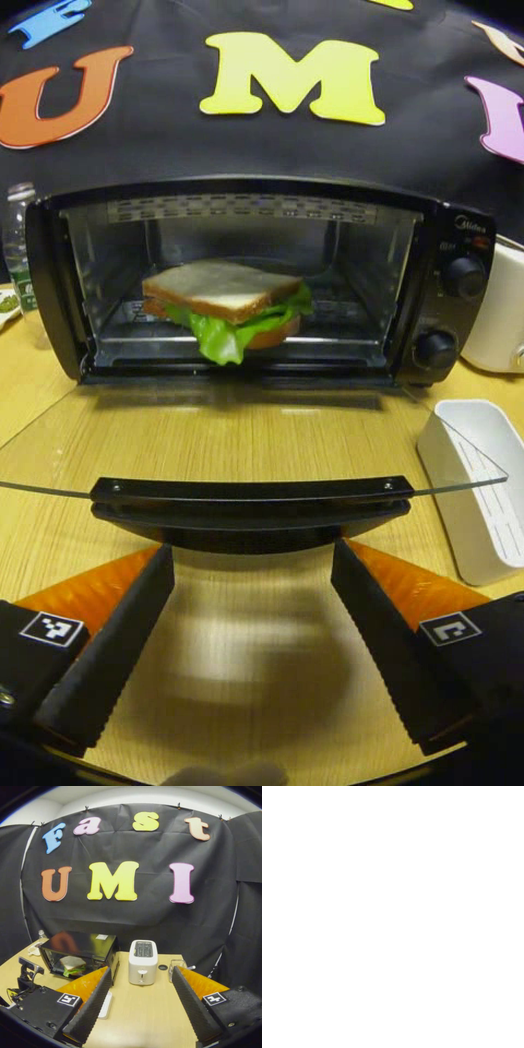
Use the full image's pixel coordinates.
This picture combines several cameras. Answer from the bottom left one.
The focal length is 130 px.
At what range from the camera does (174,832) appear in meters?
0.65

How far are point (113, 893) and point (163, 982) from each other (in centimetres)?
66.7

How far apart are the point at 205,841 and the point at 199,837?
4.9 cm

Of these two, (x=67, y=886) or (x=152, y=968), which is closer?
(x=152, y=968)

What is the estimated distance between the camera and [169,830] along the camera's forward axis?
655 millimetres

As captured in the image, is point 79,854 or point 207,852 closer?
point 207,852

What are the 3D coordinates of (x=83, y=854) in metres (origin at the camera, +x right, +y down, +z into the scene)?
(-0.355, -0.528, 0.773)

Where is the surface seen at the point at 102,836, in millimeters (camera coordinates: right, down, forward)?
(-221, -677, 726)

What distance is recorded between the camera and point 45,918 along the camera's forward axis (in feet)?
2.95

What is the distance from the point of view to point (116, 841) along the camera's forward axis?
2.390 ft

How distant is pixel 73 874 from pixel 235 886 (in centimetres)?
120.3

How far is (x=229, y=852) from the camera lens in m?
0.59

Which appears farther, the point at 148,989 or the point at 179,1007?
the point at 148,989

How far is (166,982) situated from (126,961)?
26.9cm

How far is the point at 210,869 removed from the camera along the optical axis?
670 mm

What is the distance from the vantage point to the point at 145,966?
17.42 inches

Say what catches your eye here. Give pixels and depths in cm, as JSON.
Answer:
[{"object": "toaster", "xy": [142, 967], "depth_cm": 44.5}, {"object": "oven", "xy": [79, 956], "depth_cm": 42.0}]

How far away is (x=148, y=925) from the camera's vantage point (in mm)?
820
